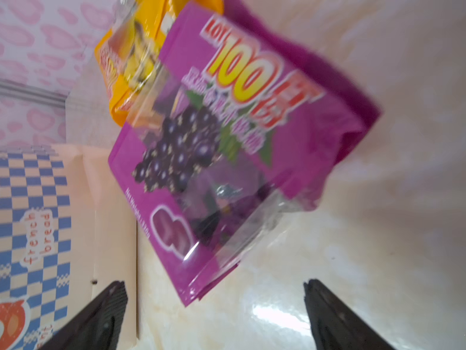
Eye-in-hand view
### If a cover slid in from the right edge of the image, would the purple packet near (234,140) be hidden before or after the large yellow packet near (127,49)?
Before

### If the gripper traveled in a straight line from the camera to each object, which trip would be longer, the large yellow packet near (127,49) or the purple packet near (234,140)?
The large yellow packet

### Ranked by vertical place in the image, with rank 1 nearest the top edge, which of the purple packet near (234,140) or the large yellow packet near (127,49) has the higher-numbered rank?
The purple packet

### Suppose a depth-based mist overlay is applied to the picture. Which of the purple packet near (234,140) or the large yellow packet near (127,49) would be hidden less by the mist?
The purple packet

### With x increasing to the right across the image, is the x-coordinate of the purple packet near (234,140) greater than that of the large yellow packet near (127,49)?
Yes

